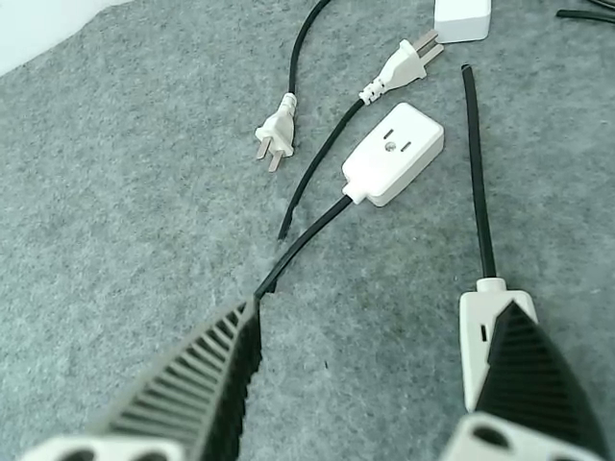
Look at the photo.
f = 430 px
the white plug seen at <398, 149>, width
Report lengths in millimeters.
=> 33
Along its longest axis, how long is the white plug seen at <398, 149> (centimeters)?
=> 5.7
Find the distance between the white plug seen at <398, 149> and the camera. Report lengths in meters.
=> 0.225
